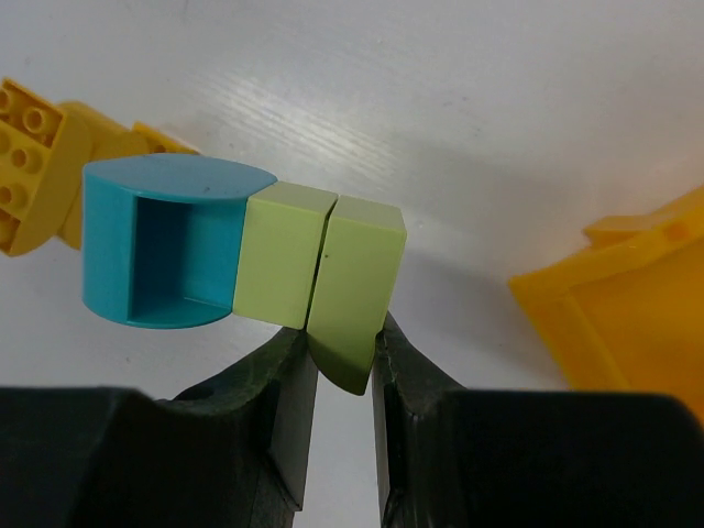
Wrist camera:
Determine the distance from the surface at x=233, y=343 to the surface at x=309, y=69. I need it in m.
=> 0.166
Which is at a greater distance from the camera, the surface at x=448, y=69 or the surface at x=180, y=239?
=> surface at x=448, y=69
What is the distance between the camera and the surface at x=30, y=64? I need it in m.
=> 0.264
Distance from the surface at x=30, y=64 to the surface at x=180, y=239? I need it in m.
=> 0.252
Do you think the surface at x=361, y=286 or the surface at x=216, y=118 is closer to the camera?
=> surface at x=361, y=286
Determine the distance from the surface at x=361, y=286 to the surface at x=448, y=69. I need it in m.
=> 0.167
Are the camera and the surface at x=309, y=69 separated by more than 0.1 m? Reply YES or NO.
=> YES
